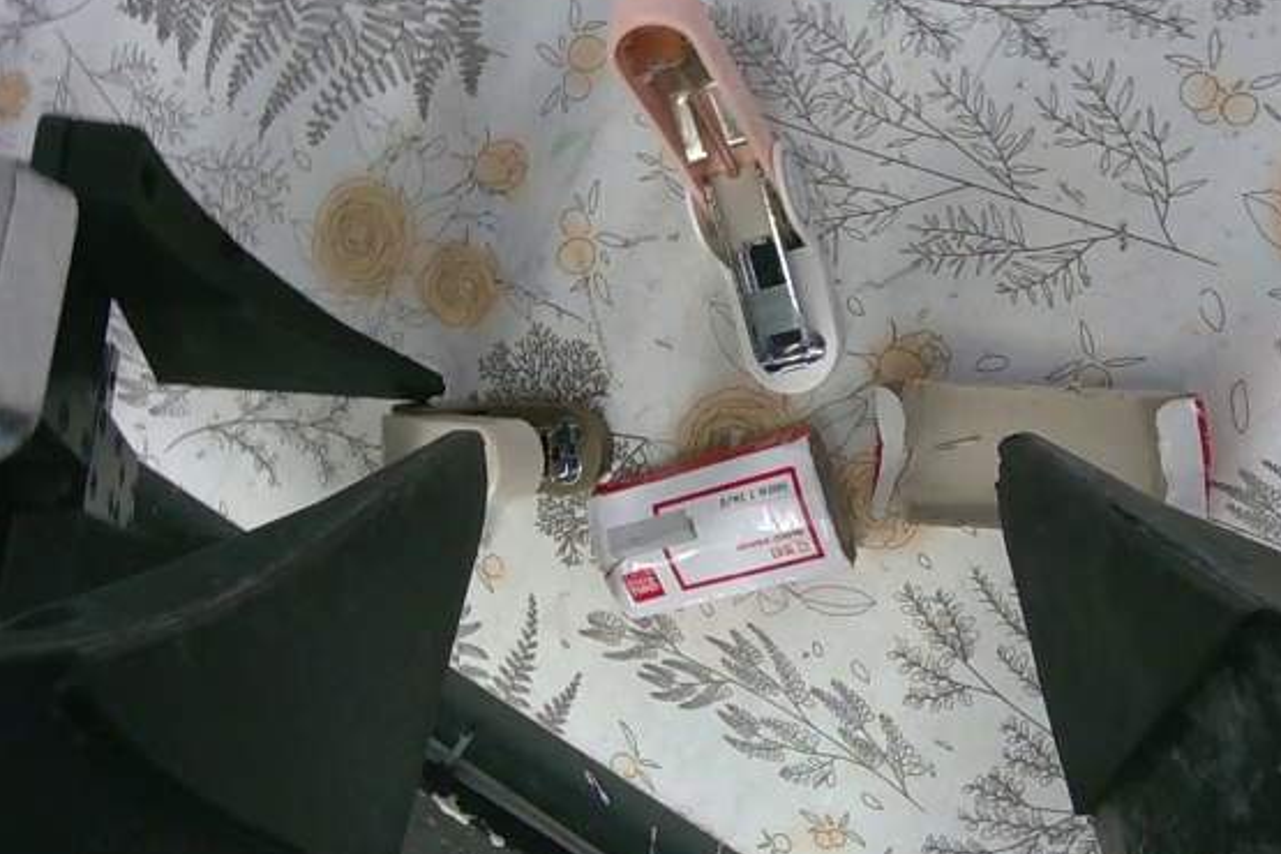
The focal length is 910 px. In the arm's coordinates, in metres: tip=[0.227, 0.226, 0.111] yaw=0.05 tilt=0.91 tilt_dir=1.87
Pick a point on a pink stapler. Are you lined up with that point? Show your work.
Pink stapler: pixel (677, 68)
Where the gripper would land if lowered vertically: (864, 412)
Offset right in the picture ≈ -0.030 m
Offset up in the picture ≈ 0.081 m
Picture right, in the arm's axes = (cos(yaw), sin(yaw)) = (cos(0.05), sin(0.05)) = (0.999, 0.050)
Picture up, in the arm's axes = (-sin(yaw), cos(yaw)) = (-0.050, 0.999)
Move = offset right * picture right + offset up * picture up = -0.030 * (0.999, 0.050) + 0.081 * (-0.050, 0.999) = (-0.034, 0.079) m
Goal = tip + move = (0.227, 0.226) + (-0.034, 0.079) = (0.193, 0.305) m
Distance to move = sqrt((-0.034)^2 + 0.079^2) = 0.086 m
Lined up (within 0.02 m)? 0.086 >= 0.02, so no
